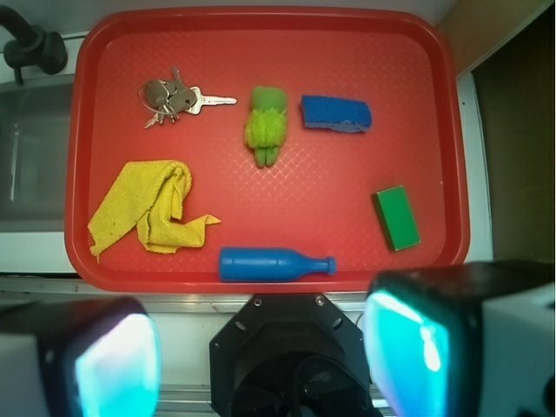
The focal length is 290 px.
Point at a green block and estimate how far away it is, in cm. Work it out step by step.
Location: (396, 216)
Edges: (387, 189), (406, 248)
Span in the image = √((406 − 387)² + (248 − 189)²) = 62 px
Real span ≈ 6.2 cm
Distance = focal length × real span ÷ span in the image = 290 × 6.2 ÷ 62 = 29.0 cm
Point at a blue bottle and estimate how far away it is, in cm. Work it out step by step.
Location: (271, 264)
Edges: (219, 264), (336, 264)
Span in the image = 336 − 219 = 117 px
Real span ≈ 11.2 cm
Distance = focal length × real span ÷ span in the image = 290 × 11.2 ÷ 117 = 27.8 cm
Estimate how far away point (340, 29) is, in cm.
31.4
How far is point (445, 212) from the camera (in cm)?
30.0
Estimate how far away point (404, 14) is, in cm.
29.6
